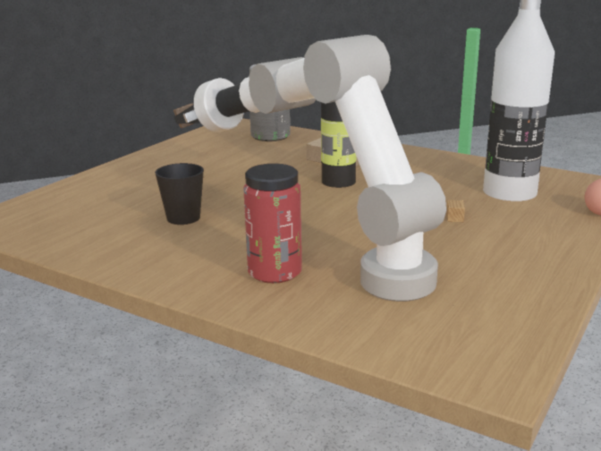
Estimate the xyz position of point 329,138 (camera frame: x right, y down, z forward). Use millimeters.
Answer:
(48, -145, 1197)

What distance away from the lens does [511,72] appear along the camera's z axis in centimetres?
108.7

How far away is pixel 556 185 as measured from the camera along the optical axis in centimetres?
122.1

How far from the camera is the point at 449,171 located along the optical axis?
1296 millimetres

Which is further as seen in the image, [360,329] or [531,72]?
[531,72]

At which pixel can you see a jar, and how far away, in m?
(273, 222), 0.875 m

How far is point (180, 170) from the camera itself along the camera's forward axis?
3.662ft

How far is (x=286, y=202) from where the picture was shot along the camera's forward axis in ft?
2.86

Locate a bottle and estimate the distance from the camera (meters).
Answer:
[519,107], 1.100 meters

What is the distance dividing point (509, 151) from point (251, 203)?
47.4 centimetres

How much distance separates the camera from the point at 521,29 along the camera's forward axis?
42.30 inches

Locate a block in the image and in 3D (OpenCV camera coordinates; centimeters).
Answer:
[455, 211], at (23.3, -2.1, 107.8)

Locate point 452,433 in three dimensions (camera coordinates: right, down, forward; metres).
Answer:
(0.368, 0.503, 1.734)

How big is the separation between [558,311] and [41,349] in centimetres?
166.8

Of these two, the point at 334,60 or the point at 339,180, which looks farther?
the point at 339,180

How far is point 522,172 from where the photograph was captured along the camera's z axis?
1141mm

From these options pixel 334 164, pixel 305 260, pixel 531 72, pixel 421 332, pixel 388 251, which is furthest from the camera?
pixel 334 164

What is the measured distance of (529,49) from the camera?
3.505 feet

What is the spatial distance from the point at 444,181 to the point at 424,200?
16.79 inches

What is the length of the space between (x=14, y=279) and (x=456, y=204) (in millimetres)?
1888
